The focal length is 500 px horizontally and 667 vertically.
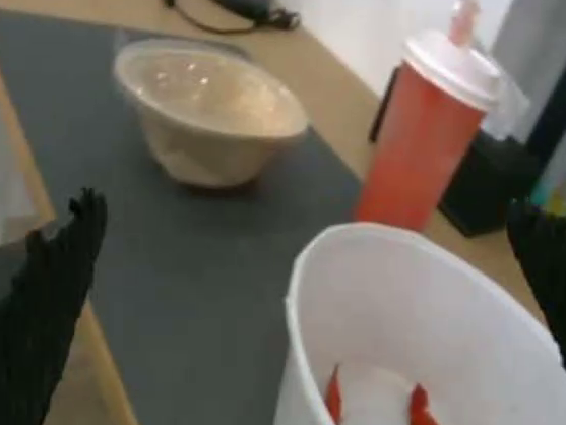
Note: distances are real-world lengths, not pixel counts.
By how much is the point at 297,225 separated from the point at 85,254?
43.5 cm

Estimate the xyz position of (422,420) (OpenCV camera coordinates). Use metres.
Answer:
(0.108, 0.121, 0.386)

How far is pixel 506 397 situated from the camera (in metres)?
0.374

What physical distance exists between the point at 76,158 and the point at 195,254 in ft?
0.474

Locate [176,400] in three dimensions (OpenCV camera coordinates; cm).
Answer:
(-7.5, 9.8, 34.1)

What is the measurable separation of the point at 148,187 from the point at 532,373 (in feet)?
1.176

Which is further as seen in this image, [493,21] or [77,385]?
[77,385]

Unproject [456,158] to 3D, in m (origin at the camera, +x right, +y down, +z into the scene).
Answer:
(0.149, -0.035, 0.428)

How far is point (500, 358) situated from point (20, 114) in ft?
1.558

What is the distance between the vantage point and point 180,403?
13.45 inches

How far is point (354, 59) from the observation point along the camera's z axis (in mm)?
1018

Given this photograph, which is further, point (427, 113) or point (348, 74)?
point (348, 74)

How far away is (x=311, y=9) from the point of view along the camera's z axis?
110.3 centimetres

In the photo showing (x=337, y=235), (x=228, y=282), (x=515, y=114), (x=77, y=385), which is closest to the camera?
(x=337, y=235)

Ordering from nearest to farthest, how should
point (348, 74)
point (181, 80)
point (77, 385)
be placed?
point (181, 80), point (348, 74), point (77, 385)

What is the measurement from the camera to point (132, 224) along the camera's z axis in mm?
447

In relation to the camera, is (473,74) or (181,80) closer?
(473,74)

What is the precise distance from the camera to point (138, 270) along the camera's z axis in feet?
1.348

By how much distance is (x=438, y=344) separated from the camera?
0.403 meters

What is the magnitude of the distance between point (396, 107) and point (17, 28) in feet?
1.533

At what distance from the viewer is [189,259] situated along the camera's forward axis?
0.442m

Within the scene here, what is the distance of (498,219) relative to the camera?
71.2 cm

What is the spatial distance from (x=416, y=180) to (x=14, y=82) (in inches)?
16.68
